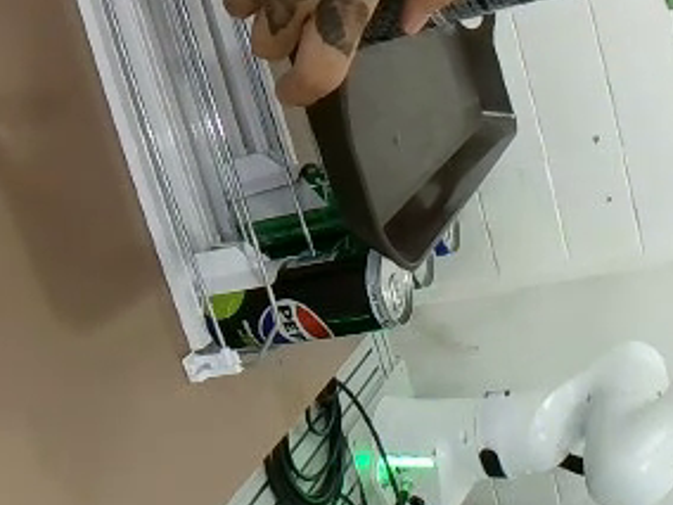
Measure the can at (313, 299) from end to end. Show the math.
True span ≈ 13.5 cm
Edges: (213, 317), (412, 282)
Apparent span = √((412 − 213)² + (317 − 282)²) = 202 px
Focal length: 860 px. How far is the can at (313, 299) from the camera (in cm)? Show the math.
Depth = focal length × true span ÷ apparent span = 860 × 13.5 ÷ 202 = 57.5 cm
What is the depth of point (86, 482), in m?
0.467
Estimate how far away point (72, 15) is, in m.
0.492
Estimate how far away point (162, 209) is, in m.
0.550
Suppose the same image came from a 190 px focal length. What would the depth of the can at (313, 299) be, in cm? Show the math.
Depth = focal length × true span ÷ apparent span = 190 × 13.5 ÷ 202 = 12.7 cm
